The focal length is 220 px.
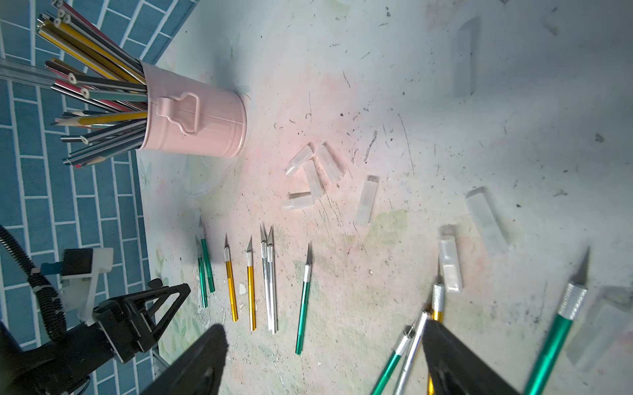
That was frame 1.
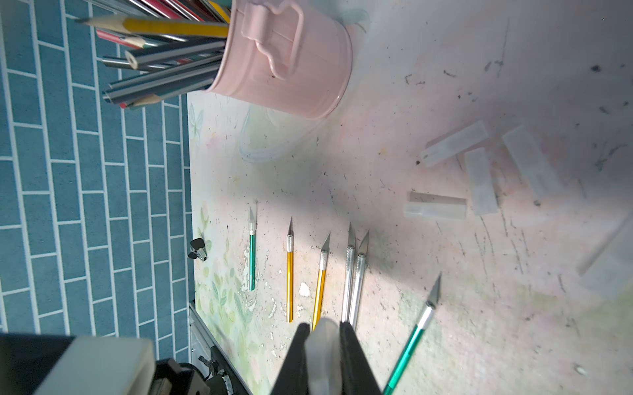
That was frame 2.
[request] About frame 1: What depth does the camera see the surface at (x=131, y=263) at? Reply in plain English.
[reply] The distance between the lens and the surface at (x=131, y=263) is 65.9 cm.
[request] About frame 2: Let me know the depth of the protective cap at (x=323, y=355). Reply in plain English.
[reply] The protective cap at (x=323, y=355) has a depth from the camera of 7.5 cm.
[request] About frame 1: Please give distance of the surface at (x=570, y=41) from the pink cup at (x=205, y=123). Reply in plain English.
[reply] The vector from the surface at (x=570, y=41) to the pink cup at (x=205, y=123) has a length of 32.4 cm.
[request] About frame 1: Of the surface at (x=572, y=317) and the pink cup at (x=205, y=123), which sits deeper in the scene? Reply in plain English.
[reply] Comparing the surface at (x=572, y=317) with the pink cup at (x=205, y=123), the object at greater depth is the pink cup at (x=205, y=123).
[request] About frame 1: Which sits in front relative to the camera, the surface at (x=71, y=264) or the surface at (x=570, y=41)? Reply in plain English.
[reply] From the camera's viewpoint, the closer of the surface at (x=71, y=264) and the surface at (x=570, y=41) is the surface at (x=570, y=41).
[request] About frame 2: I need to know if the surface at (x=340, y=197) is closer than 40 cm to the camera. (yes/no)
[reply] Yes.
